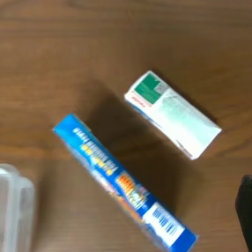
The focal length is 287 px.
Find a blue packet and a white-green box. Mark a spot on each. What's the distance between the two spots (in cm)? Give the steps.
Blue packet: at (119, 181), depth ≈ 27.2 cm
White-green box: at (174, 114), depth ≈ 36.2 cm
Gap across the image ≈ 9.6 cm
Depth gap = 36.2 - 27.2 = 9.0 cm
Distance = sqrt(gap across the image^2 + depth gap^2) = sqrt(9.6^2 + 9.0^2) = 13.2 cm
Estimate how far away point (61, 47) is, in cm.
44.6
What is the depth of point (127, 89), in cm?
41.1
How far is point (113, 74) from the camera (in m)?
0.42
